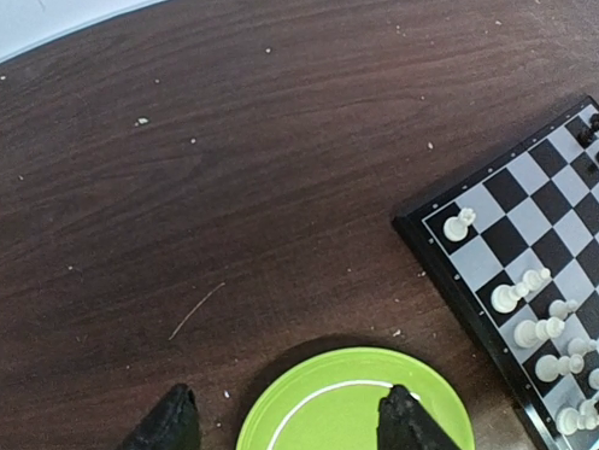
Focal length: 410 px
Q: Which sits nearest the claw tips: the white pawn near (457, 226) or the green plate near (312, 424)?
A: The green plate.
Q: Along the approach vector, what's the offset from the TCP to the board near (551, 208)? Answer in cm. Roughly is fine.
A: 19 cm.
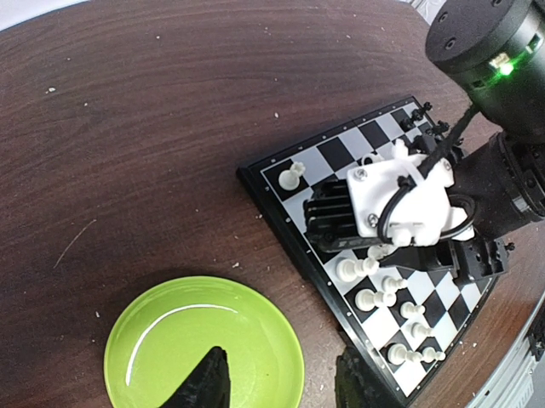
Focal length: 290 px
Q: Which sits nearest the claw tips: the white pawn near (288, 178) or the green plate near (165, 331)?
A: The green plate.
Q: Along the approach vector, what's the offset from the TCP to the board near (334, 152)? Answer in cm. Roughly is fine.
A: 21 cm.
